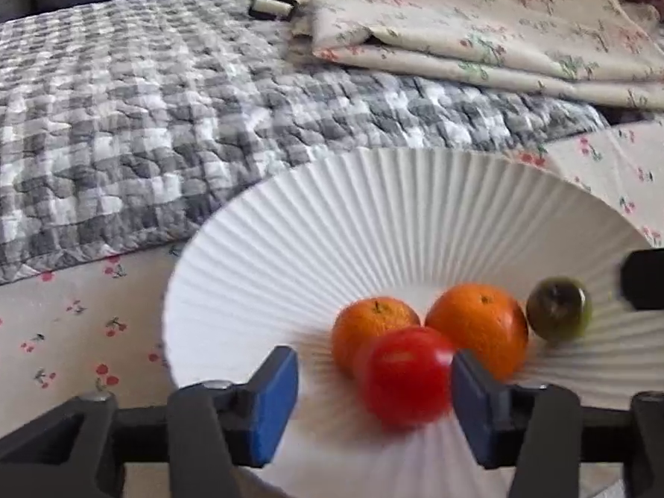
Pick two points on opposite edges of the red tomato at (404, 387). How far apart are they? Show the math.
True size ≈ 3.6 cm
Endpoints: (404, 328), (404, 428)
Size in the image = 428 - 328 = 100 px
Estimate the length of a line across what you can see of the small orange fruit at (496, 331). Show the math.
True size ≈ 3.9 cm
Endpoints: (445, 292), (525, 353)
Size in the image = √((525 - 445)² + (353 - 292)²) = 101 px
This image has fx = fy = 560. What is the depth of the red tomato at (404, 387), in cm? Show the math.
Distance from the camera = focal length × true size / size in the image = 560 × 3.6 / 100 = 20.2 cm
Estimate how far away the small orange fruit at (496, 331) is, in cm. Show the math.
Distance from the camera = focal length × true size / size in the image = 560 × 3.9 / 101 = 21.6 cm
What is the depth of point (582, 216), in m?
0.263
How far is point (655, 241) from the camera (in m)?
0.302
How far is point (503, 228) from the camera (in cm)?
27.6
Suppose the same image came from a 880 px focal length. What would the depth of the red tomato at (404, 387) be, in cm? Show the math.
Distance from the camera = focal length × true size / size in the image = 880 × 3.6 / 100 = 31.7 cm
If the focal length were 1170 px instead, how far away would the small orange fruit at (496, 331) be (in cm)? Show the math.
Distance from the camera = focal length × true size / size in the image = 1170 × 3.9 / 101 = 45.2 cm
